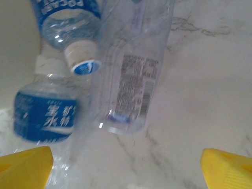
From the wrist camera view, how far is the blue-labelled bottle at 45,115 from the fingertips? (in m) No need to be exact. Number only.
0.10
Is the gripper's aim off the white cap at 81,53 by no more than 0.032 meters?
No
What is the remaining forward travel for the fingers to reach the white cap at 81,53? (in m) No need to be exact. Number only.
0.07
